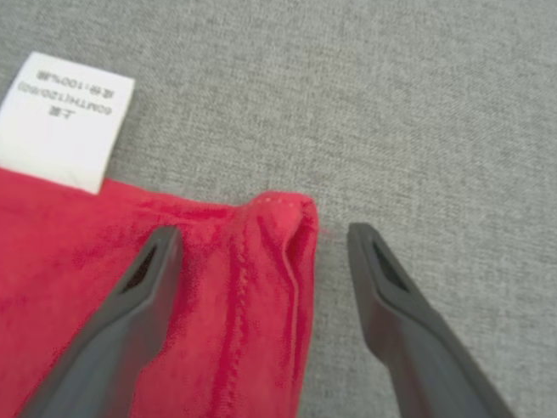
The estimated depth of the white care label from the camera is 10 cm.
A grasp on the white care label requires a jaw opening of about 3 cm.
